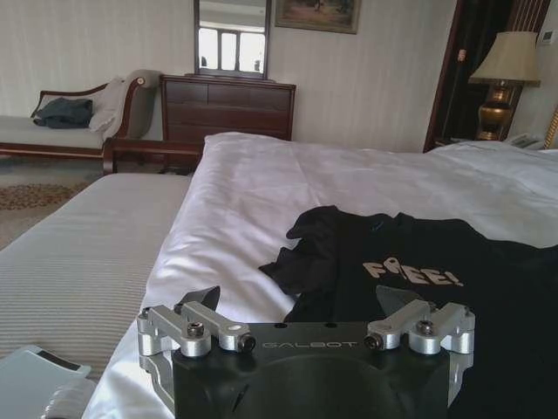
Q: What would a ruler say the black fabric at column 61, row 113 is, lengthwise?
(a) 2.4 ft
(b) 1.4 ft
A: b
Q: Is the black fabric at column 61, row 113 or is the white duvet at column 255, row 182 the farther one from the camera?
(a) the white duvet
(b) the black fabric
A: b
Q: Distance of the black fabric at column 61, row 113 relative to the white duvet at column 255, row 182?
(a) 21.3 ft
(b) 8.7 ft
(c) 33.3 ft
(d) 13.6 ft
A: b
